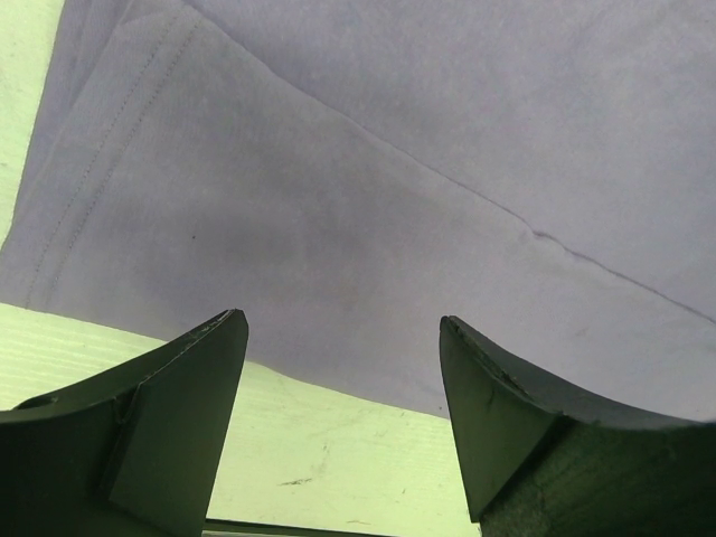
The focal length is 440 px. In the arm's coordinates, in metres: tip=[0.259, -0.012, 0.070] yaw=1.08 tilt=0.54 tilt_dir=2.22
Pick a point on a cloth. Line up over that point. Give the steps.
Cloth: pixel (351, 172)
Spot straight below the gripper: (315, 263)
Offset right in the image: about 0.016 m
Offset up in the image: about 0.040 m
Image right, in the arm's axes = (cos(yaw), sin(yaw)) = (cos(1.08), sin(1.08)) = (0.471, 0.882)
Image up, in the arm's axes = (-sin(yaw), cos(yaw)) = (-0.882, 0.471)
Move = offset right * image right + offset up * image up = 0.016 * (0.471, 0.882) + 0.040 * (-0.882, 0.471) = (-0.028, 0.033) m
Goal = tip + move = (0.259, -0.012) + (-0.028, 0.033) = (0.231, 0.021) m
Distance to move = sqrt((-0.028)^2 + 0.033^2) = 0.043 m
Already lined up (within 0.02 m)? 0.043 >= 0.02, so no
